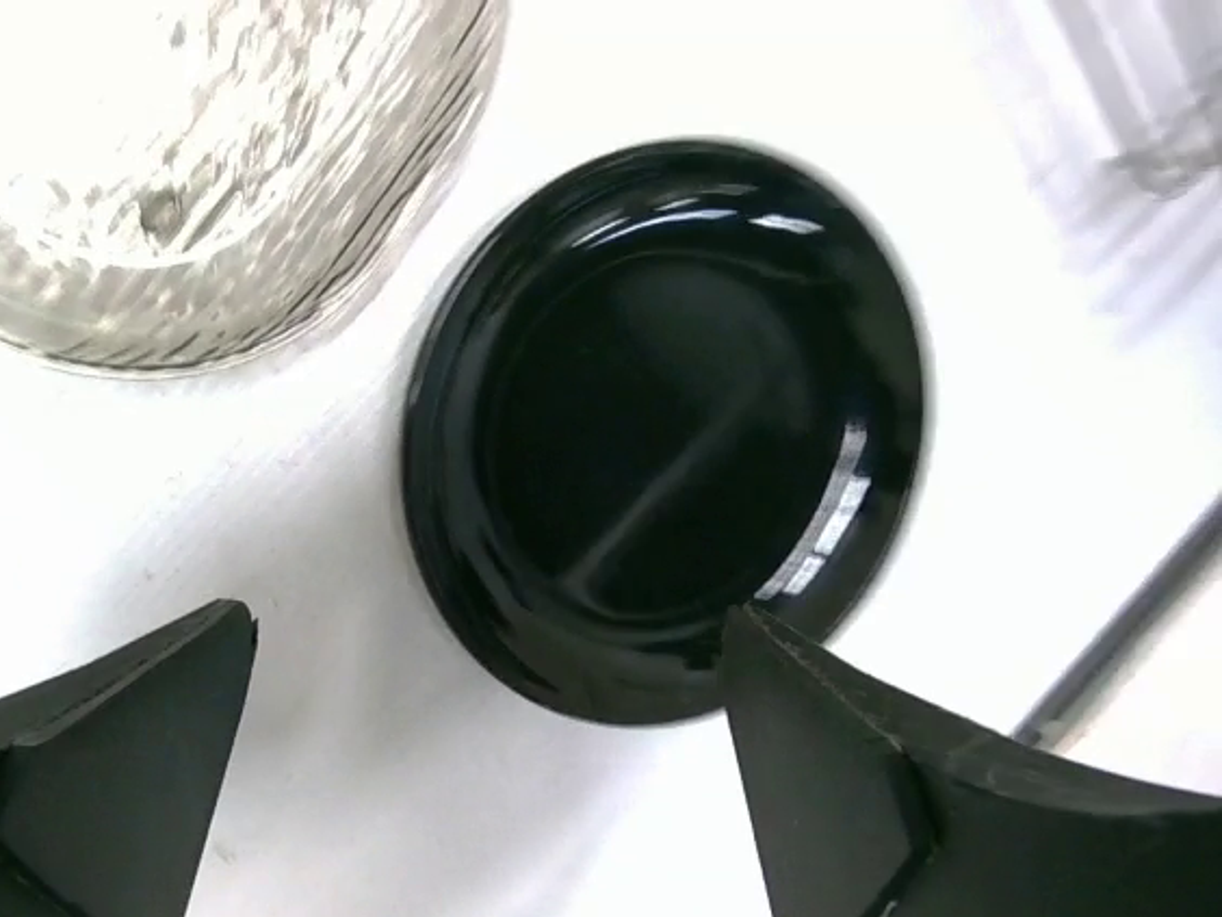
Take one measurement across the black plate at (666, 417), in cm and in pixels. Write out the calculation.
Physical span ≈ 14.5 cm
Edges: (425, 578), (896, 277)
Span in pixels = √((896 - 425)² + (578 - 277)²) = 559 px
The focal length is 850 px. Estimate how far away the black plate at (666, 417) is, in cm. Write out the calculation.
Distance = focal length × physical span / span in pixels = 850 × 14.5 / 559 = 22.0 cm
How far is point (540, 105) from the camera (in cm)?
20.0
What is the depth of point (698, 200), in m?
0.201
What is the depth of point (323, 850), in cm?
23.2
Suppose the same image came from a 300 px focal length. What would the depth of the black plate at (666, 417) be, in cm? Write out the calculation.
Distance = focal length × physical span / span in pixels = 300 × 14.5 / 559 = 7.8 cm
